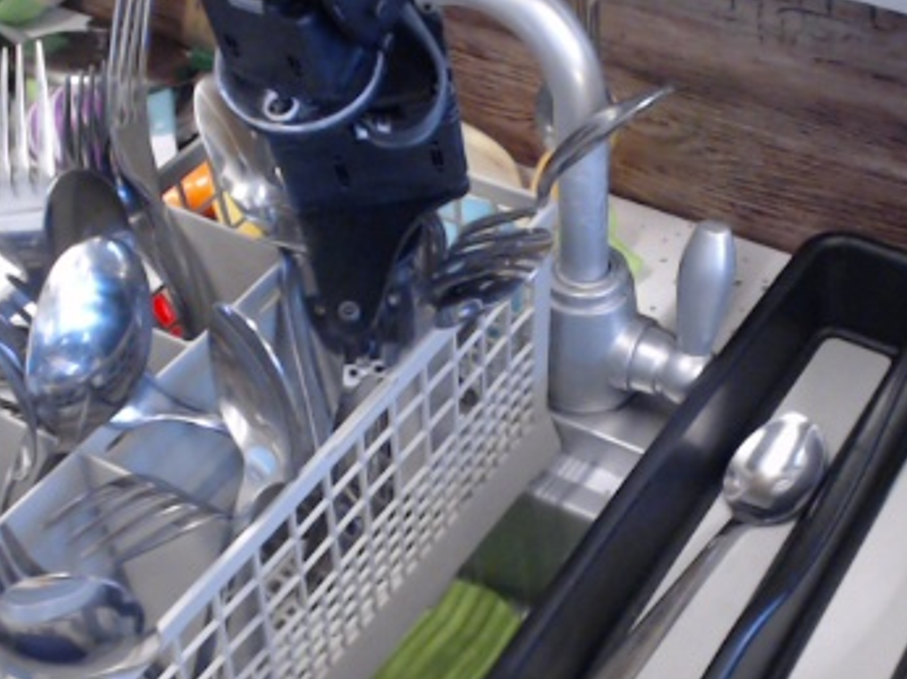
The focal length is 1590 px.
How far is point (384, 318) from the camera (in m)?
0.437
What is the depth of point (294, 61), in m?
0.360
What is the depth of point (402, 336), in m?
0.468
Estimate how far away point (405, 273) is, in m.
0.427
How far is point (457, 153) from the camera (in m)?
0.403
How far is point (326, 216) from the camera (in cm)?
41.5
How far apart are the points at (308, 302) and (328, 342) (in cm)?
2.6
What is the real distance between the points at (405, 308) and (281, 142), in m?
0.064
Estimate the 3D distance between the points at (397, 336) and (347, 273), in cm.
6.1
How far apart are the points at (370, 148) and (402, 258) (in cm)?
4.3
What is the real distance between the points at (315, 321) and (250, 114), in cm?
7.3
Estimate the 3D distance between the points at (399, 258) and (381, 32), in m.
0.077
